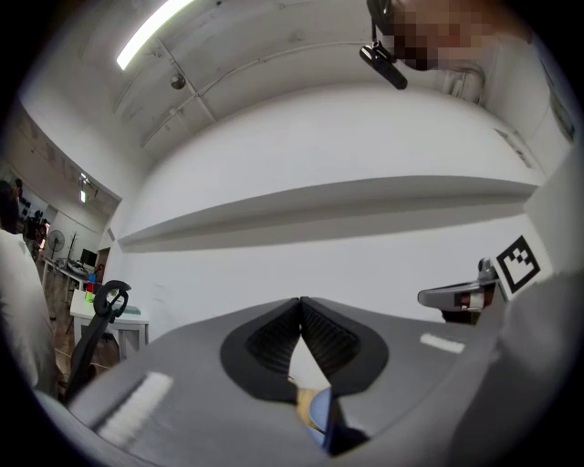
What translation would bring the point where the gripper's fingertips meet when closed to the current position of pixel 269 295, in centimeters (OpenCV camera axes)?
(-10.2, 20.4, 39.8)

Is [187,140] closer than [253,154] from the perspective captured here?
No

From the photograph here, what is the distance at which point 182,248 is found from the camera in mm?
768

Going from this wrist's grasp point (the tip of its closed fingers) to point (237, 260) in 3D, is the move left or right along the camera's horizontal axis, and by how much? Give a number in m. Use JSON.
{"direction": "left", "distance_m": 0.272}

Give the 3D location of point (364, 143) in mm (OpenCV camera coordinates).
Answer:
(318, -393, 507)

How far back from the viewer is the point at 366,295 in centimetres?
41.7

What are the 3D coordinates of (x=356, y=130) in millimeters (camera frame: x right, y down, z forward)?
(320, -511, 564)

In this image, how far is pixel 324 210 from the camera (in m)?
0.598

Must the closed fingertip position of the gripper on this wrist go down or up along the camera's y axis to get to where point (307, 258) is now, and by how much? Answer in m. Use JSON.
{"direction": "down", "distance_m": 0.055}

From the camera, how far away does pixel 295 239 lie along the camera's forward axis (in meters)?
0.580

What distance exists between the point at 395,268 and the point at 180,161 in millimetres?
1969

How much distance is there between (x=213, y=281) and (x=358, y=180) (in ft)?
2.560

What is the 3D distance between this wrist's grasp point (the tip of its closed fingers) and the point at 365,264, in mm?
440

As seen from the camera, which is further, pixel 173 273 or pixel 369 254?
pixel 173 273

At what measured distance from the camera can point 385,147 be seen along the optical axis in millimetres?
470

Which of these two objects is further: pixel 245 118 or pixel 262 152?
pixel 245 118

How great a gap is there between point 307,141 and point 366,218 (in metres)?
0.463

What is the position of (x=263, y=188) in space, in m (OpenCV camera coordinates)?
(-0.122, -0.176, 0.535)

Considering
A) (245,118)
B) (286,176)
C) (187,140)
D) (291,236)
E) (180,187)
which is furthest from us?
(187,140)

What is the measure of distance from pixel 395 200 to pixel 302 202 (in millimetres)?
416

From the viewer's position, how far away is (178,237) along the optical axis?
0.830m

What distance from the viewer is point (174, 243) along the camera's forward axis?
0.819m

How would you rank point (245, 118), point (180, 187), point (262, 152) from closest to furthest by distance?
point (262, 152) < point (180, 187) < point (245, 118)

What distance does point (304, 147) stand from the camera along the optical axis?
59.2 cm

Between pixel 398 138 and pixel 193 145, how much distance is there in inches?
75.23

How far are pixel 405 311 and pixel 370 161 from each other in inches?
22.20

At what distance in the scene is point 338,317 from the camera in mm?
73
